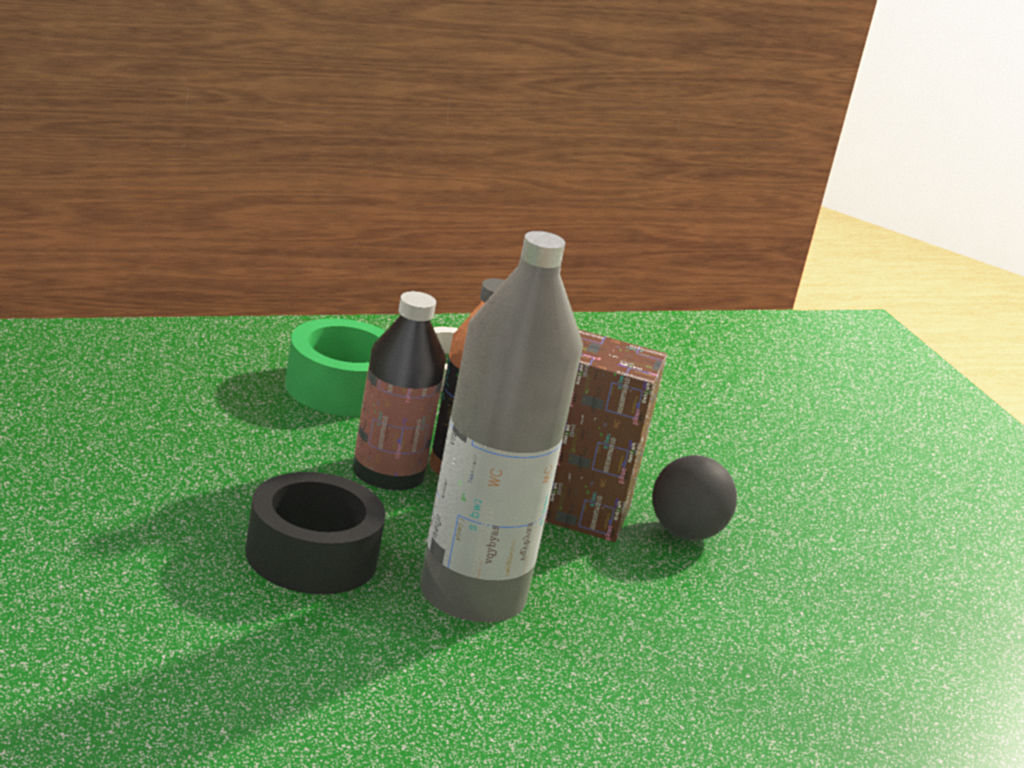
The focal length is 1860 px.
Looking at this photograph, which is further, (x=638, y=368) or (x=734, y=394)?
(x=734, y=394)

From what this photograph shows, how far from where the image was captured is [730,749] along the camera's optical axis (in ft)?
4.522

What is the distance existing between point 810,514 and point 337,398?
1.476 ft

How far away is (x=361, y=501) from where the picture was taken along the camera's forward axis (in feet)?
4.939

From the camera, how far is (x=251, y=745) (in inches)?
50.54

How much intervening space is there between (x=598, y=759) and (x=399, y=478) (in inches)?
14.68

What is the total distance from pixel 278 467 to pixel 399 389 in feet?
0.444

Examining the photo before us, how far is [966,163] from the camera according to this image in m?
4.754

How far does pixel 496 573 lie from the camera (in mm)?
1448

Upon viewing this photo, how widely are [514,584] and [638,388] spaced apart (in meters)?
0.204

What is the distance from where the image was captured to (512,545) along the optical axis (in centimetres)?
144.0

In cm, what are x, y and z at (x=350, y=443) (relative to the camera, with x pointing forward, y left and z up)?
(168.3, 14.6, -5.4)

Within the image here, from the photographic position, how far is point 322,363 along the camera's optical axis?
1.707 metres

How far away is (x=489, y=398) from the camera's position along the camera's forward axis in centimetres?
138.3

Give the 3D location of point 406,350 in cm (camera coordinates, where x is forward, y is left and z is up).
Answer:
(157.1, 8.9, 2.8)

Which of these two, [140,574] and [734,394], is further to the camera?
[734,394]

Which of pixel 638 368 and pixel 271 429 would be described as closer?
pixel 638 368
